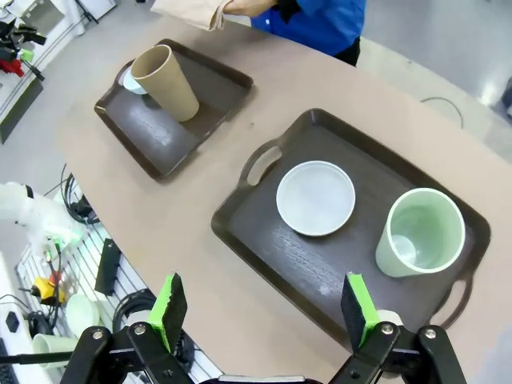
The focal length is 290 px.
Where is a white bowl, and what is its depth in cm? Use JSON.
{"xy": [314, 198], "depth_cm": 44.7}
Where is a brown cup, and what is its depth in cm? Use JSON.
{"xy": [164, 82], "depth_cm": 47.0}
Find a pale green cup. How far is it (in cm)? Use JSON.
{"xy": [418, 232], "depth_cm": 36.1}
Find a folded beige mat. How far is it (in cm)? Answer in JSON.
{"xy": [188, 12], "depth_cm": 51.2}
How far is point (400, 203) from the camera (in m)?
0.278
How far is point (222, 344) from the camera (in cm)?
42.5
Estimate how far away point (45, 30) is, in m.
2.430
